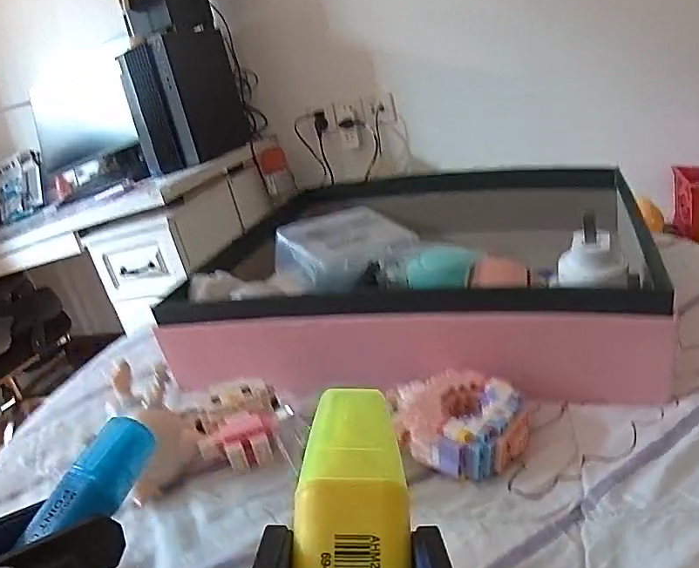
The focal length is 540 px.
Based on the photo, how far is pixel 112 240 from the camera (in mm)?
1209

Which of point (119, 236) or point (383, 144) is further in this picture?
point (383, 144)

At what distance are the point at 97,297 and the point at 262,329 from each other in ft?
7.084

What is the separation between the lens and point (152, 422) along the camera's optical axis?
0.234m

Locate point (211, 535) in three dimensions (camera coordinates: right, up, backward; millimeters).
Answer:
(-57, -101, -197)

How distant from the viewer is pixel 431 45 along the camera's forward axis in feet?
4.293

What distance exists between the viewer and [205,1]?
1332mm

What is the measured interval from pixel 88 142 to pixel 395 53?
3.264ft

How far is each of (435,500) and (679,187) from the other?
1280mm

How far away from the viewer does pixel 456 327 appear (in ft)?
0.779

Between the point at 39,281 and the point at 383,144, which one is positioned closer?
the point at 383,144

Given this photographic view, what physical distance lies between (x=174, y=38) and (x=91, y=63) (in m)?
0.453

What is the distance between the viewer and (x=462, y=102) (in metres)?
1.347

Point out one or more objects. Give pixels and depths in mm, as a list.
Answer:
- pink storage box (419, 345): 248 mm
- desk (79, 232): 1252 mm

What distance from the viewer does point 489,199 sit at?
437 millimetres

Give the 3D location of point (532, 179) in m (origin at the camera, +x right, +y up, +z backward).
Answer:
(0.147, 0.091, -0.418)

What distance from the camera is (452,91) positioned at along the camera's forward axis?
1342 millimetres

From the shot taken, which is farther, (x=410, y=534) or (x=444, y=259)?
(x=444, y=259)
